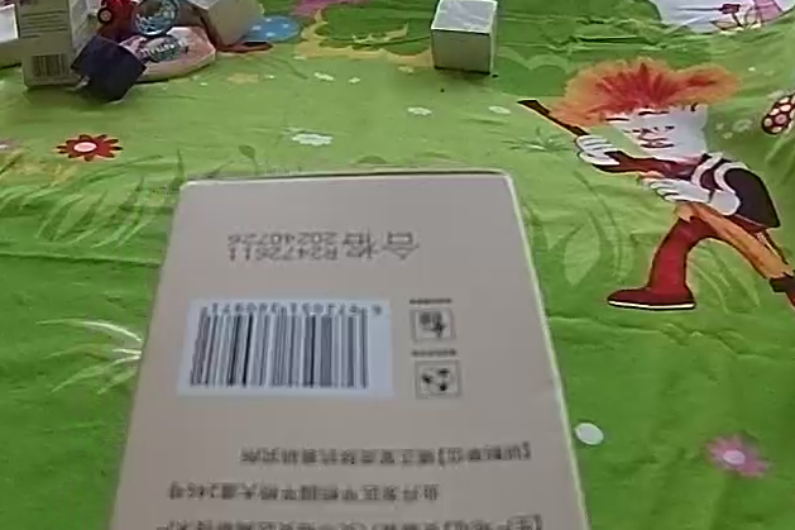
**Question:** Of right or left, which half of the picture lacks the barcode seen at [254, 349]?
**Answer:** right

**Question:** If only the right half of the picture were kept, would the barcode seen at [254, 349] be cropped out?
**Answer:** yes

